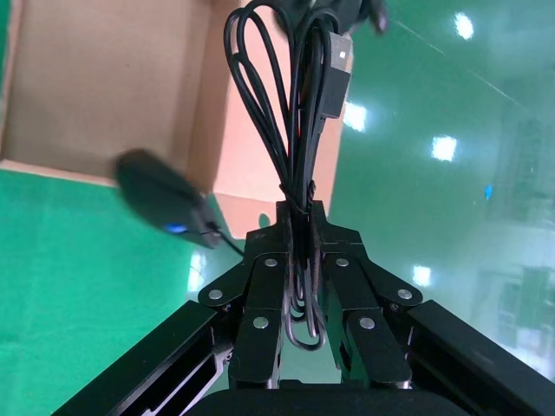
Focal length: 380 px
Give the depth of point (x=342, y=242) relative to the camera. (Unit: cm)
12.7 centimeters.

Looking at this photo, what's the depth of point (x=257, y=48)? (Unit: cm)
35.9 centimeters.

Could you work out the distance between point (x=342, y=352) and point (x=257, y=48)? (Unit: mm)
327 millimeters.

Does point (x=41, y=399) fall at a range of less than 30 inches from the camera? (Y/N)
Y.

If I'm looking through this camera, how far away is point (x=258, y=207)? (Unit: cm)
43.5 centimeters.

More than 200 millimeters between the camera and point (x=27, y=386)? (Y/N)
Y.

